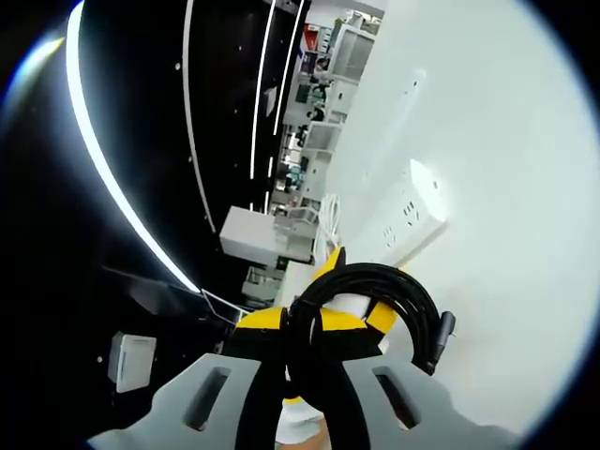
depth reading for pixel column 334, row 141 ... 2.24m
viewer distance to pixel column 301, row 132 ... 4.97m
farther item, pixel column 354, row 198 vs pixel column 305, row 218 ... pixel column 305, row 218
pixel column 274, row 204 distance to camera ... 5.65m
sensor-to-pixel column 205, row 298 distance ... 0.83m
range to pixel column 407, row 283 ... 0.09m
